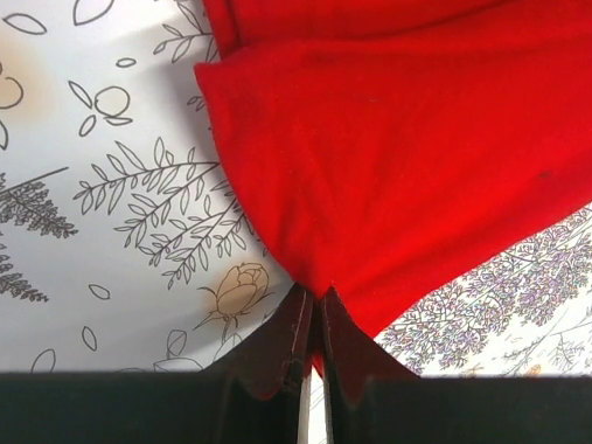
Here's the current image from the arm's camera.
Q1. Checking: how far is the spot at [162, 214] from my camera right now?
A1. 0.117 m

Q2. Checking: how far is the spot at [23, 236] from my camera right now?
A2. 0.105 m

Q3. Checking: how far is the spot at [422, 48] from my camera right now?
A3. 0.134 m

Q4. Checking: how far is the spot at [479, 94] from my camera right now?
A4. 0.151 m

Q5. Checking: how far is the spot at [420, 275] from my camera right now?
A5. 0.175 m

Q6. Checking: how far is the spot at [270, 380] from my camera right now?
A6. 0.075 m

